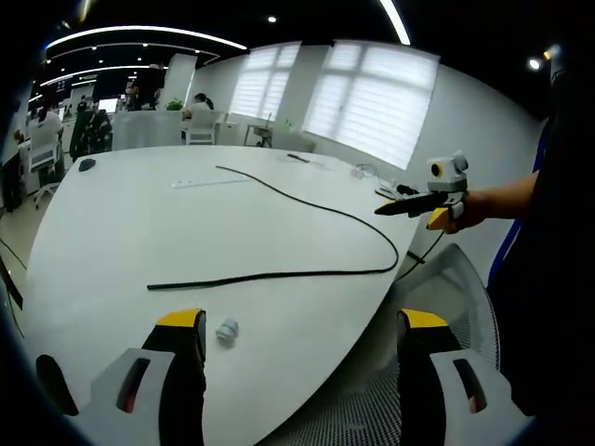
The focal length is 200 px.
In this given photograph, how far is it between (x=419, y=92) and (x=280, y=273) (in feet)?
9.068

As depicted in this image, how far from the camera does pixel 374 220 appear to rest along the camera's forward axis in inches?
28.53

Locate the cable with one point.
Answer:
(278, 275)

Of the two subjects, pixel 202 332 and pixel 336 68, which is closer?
pixel 202 332

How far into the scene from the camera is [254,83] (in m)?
3.530

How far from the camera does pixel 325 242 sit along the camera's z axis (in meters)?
0.478

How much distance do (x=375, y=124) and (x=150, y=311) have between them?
2.830 m

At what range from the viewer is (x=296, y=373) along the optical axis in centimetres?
18.6

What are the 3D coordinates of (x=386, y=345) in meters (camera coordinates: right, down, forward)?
(0.138, 0.194, 0.252)

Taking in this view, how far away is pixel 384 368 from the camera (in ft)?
0.648

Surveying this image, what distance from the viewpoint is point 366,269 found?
420mm

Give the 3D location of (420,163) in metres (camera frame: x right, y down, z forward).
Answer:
(1.455, -0.739, 1.986)

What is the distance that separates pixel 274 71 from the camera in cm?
312.0

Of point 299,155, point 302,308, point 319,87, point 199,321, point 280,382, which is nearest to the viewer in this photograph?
point 199,321

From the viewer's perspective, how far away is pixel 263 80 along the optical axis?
3348mm

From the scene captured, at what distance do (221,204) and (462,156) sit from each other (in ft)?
1.823

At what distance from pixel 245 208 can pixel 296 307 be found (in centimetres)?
31.2
